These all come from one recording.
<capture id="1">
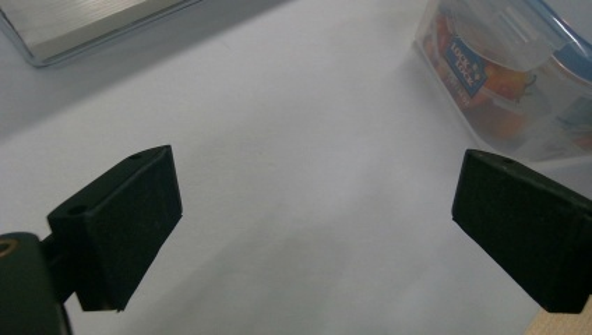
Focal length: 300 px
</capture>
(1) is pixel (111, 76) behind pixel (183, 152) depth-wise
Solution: yep
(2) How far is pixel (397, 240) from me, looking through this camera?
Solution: 13.5 cm
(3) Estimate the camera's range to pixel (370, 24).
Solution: 21.8 cm
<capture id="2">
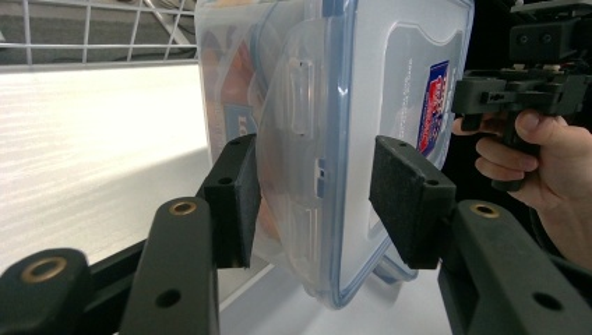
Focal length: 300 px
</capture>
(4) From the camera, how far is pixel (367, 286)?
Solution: 45.2 cm
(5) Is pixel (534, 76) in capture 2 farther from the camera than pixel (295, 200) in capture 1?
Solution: yep
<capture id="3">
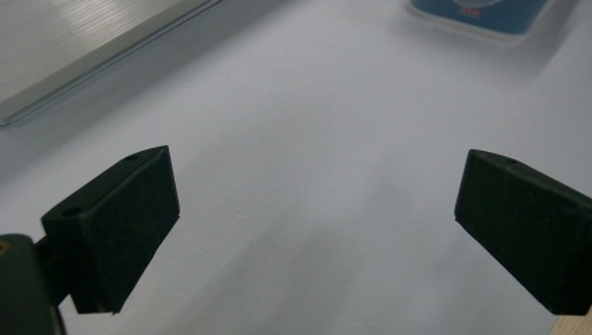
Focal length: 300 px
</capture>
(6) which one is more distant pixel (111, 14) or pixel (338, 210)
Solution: pixel (111, 14)
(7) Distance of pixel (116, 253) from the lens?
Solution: 6.6 cm
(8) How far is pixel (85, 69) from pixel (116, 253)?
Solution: 17.8 cm
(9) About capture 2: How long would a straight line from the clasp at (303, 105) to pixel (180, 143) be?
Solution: 36.2 cm
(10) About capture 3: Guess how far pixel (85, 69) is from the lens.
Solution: 19.3 cm
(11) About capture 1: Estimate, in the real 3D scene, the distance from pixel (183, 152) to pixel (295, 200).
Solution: 6.3 cm
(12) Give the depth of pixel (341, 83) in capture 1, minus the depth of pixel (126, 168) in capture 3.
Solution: 10.9 cm
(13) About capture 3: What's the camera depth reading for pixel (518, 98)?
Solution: 17.3 cm
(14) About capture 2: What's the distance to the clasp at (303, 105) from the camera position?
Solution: 10.7 cm
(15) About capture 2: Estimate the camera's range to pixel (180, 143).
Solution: 42.8 cm
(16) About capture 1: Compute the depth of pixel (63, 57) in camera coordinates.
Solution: 18.6 cm
